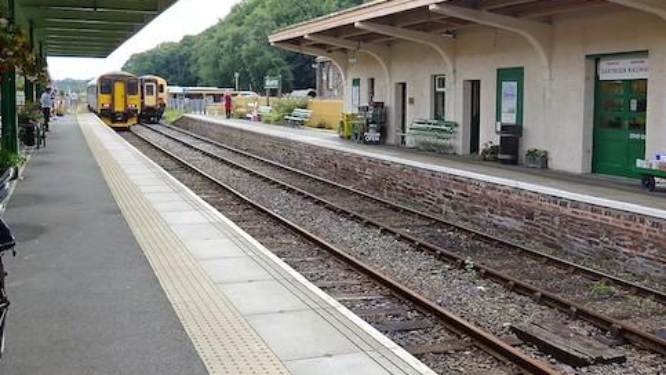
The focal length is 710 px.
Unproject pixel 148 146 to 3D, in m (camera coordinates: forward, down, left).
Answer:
(26.53, -1.53, 6.95)

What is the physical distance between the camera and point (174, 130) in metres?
36.6

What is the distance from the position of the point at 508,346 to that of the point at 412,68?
15.7 meters

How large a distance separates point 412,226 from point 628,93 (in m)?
5.02

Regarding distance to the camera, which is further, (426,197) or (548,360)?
(426,197)

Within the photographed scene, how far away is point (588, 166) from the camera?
549 inches

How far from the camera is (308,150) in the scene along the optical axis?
67.2ft

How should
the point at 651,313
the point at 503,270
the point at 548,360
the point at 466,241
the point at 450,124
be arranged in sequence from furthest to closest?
the point at 450,124, the point at 466,241, the point at 503,270, the point at 651,313, the point at 548,360

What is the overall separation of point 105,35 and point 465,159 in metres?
13.6

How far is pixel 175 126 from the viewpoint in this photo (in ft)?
138

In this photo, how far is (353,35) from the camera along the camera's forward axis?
21.4m

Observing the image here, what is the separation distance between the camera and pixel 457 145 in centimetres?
1812

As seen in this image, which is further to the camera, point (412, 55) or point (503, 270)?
point (412, 55)

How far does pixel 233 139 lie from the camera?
29.8 metres

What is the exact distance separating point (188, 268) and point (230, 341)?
2304 millimetres

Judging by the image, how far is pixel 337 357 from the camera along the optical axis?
190 inches

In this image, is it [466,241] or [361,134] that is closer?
[466,241]

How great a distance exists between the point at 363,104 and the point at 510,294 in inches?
670

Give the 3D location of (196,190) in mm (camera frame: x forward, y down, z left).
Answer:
(14791, 68, 2849)

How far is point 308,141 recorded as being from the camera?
21.8m

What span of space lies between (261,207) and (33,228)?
411 cm

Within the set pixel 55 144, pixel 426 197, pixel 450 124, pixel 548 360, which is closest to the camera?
pixel 548 360

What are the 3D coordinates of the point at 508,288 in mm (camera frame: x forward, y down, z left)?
(7803, 1093, -1895)
